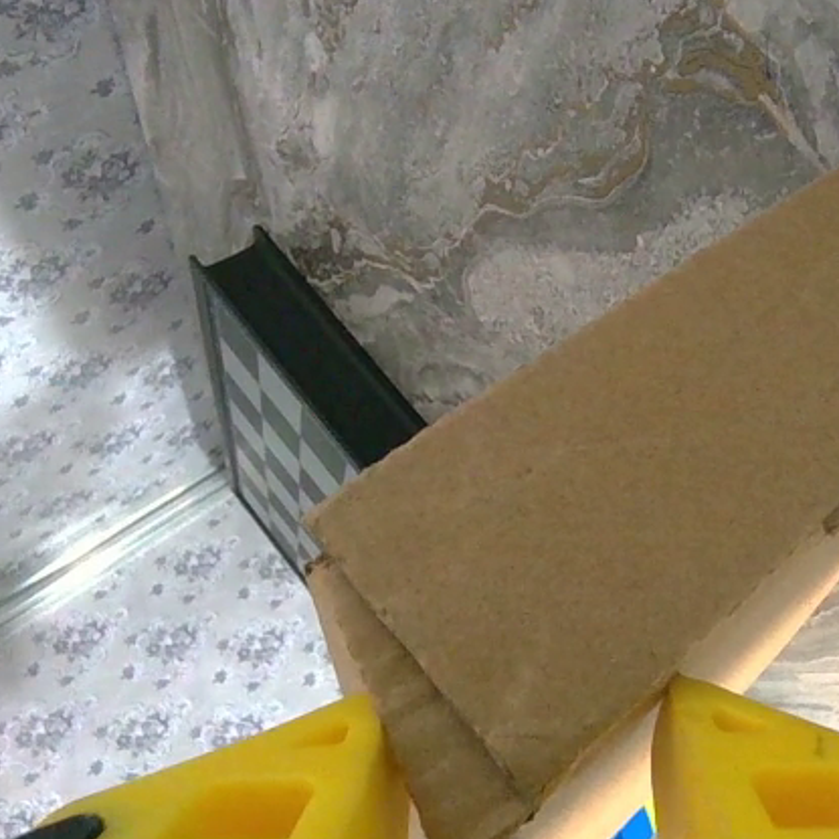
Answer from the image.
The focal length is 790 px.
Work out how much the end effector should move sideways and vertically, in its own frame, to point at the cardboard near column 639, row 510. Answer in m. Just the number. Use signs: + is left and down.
-0.013, -0.023
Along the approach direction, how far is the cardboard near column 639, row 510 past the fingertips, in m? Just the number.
0.011
